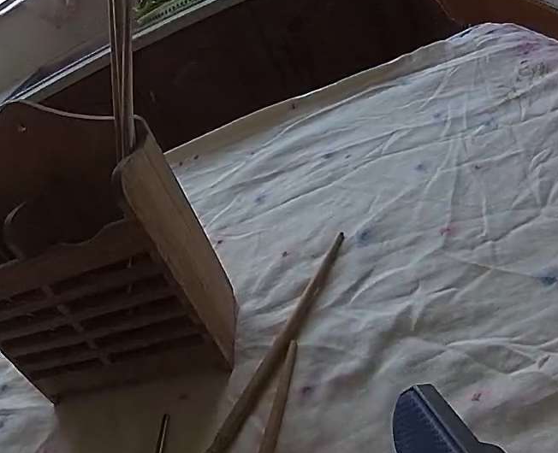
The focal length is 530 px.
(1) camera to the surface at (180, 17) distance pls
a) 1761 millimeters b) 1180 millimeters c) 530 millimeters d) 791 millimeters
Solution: b
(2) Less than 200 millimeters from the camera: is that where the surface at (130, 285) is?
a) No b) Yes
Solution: a
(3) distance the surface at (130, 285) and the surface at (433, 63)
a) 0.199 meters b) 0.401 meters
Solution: b
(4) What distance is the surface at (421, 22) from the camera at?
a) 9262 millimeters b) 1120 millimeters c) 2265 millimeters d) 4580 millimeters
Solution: b
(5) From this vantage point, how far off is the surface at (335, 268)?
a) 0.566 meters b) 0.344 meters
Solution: b
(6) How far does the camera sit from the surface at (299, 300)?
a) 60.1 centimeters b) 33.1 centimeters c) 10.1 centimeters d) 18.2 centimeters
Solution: b
